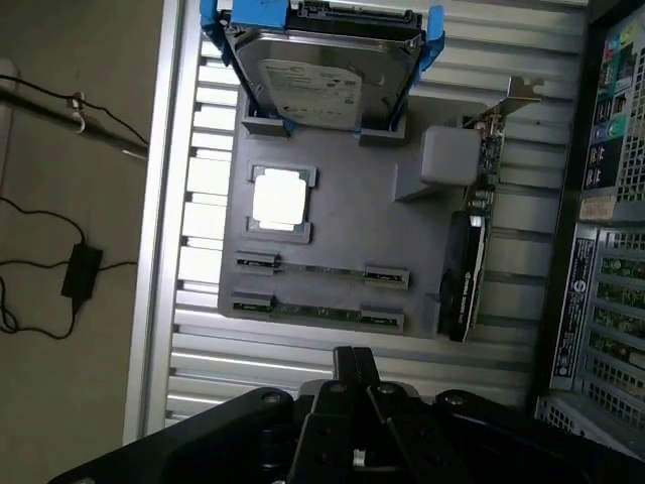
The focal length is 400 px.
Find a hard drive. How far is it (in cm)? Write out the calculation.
Location: (323, 81)
Opposite edges: (224, 61), (423, 70)
Size in pixels = sqrt((423 - 224)^2 + (70 - 61)^2) = 199 px
Actual size ≈ 11.1 cm
Distance = focal length * actual size / size in pixels = 400 * 11.1 / 199 = 22.3 cm
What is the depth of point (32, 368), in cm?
126.4
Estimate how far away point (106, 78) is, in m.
1.20
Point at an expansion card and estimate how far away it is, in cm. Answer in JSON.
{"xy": [469, 261], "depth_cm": 26.9}
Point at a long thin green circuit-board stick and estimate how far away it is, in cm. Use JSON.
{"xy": [317, 310], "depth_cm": 34.5}
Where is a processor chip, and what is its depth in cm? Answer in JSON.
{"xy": [280, 199], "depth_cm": 32.9}
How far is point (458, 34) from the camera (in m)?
0.34
